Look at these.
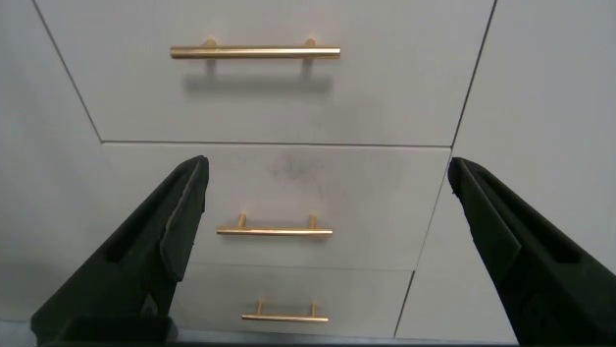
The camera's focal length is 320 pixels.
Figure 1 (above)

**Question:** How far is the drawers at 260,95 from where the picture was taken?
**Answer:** 31.9 cm.

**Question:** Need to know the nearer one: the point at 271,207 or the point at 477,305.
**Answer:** The point at 271,207.

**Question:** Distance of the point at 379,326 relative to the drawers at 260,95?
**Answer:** 50.4 cm.

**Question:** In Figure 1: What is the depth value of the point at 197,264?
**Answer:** 50.5 cm.

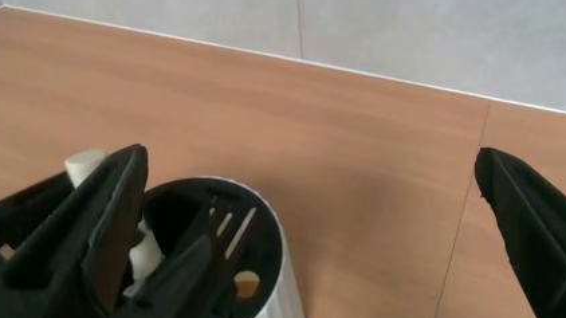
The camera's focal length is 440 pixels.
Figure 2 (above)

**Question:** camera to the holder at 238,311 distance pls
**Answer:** 29.5 cm.

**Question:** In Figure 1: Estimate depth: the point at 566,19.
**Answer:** 26.6 cm.

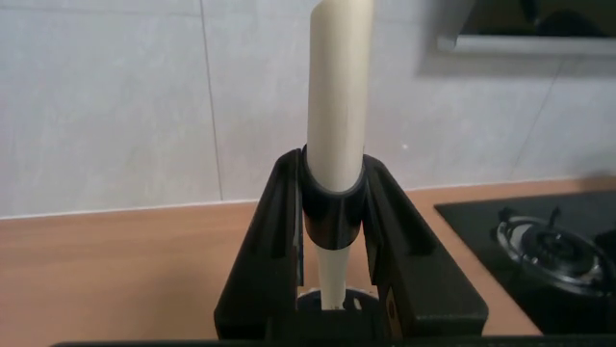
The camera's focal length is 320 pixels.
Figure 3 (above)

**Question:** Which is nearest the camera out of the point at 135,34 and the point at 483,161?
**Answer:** The point at 135,34.

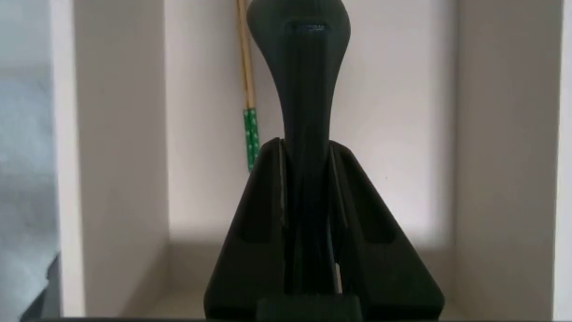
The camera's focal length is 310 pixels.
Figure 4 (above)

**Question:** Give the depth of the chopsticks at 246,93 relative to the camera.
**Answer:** 36.0 cm.

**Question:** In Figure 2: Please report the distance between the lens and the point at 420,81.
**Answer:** 69.0 cm.

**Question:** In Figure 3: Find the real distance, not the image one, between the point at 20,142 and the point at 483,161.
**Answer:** 106.5 cm.

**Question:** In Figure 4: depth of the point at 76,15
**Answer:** 22.7 cm.

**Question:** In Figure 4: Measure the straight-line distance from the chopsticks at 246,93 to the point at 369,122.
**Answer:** 14.9 cm.

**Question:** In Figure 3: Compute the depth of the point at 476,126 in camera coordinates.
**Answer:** 78.0 cm.

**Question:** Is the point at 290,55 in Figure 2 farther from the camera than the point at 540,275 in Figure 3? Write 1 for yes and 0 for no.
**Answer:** 1

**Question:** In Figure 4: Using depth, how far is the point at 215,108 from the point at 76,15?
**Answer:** 16.4 cm.

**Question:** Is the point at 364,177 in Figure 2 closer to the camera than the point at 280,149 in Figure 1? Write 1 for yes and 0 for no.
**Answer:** 0

